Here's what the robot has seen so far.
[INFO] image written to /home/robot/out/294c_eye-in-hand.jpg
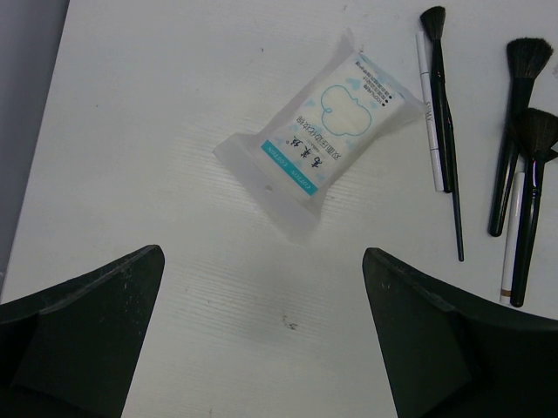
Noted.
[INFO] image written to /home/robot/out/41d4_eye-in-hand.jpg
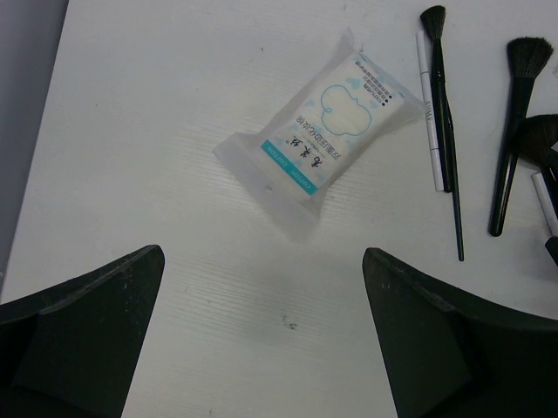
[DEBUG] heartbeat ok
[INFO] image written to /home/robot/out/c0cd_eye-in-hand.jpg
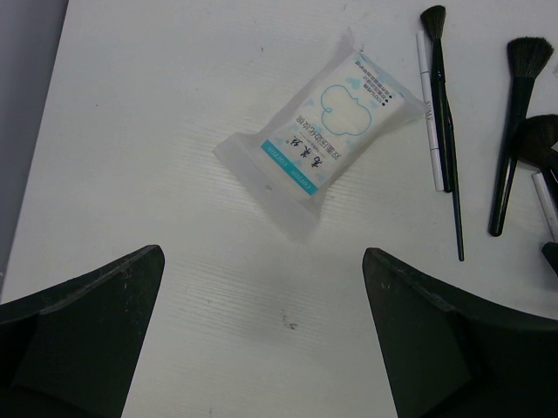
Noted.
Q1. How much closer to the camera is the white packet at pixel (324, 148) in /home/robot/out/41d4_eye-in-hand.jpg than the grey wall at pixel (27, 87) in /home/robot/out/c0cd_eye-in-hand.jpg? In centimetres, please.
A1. 5.9 cm

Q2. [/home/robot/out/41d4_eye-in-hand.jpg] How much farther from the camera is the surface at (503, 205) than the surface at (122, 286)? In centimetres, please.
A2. roughly 20.6 cm

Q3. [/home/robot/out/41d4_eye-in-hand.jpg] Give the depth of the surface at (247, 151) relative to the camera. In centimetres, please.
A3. roughly 30.3 cm

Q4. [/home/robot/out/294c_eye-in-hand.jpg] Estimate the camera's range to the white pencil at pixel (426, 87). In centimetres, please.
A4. roughly 32.2 cm

